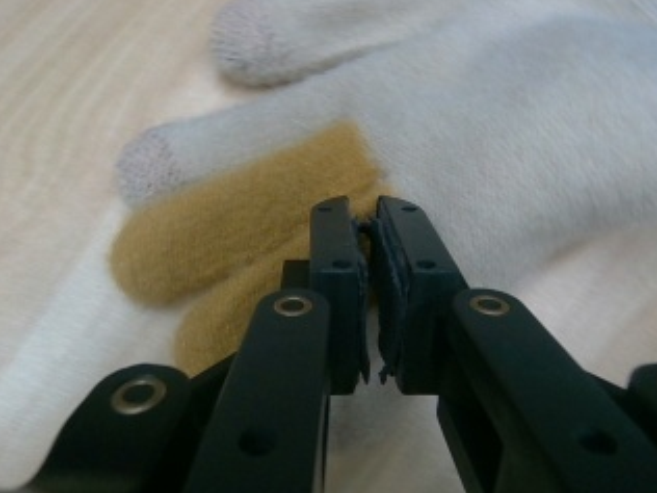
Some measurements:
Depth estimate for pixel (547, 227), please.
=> approx. 97 mm
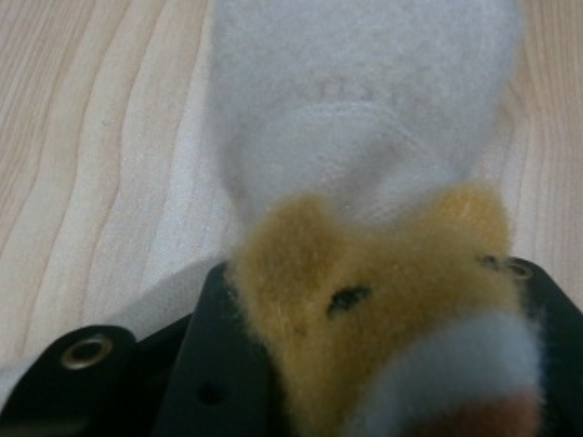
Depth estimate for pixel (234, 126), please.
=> approx. 114 mm
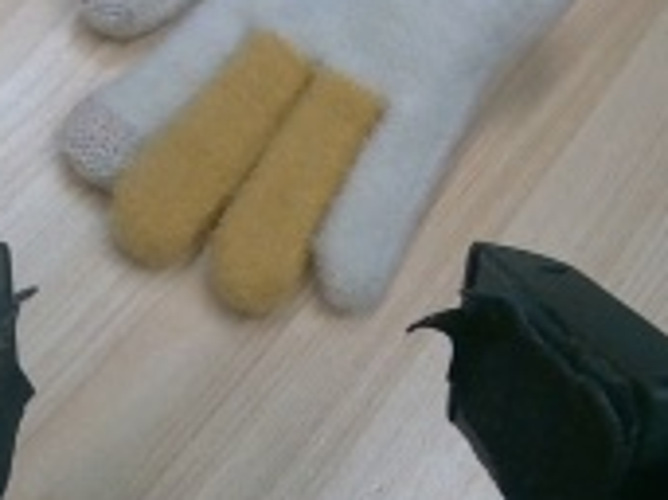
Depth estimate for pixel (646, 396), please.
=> approx. 79 mm
